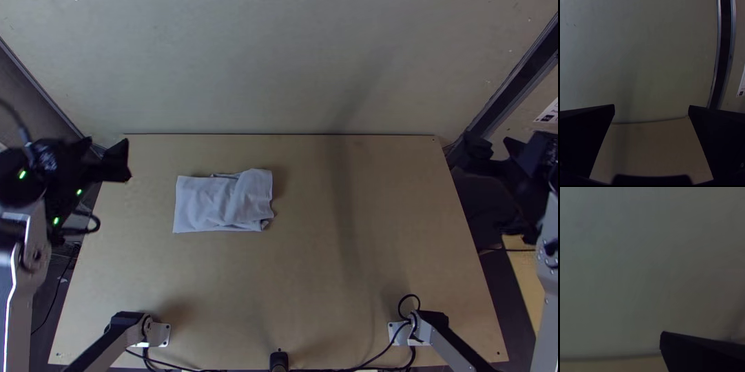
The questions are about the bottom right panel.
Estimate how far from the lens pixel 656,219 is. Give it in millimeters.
approx. 509 mm
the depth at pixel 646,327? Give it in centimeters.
approx. 62.8 cm
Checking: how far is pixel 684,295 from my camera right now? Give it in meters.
approx. 0.624 m
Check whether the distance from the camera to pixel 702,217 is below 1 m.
yes
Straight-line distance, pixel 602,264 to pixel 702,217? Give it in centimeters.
approx. 28.2 cm
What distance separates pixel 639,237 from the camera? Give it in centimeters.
approx. 51.3 cm
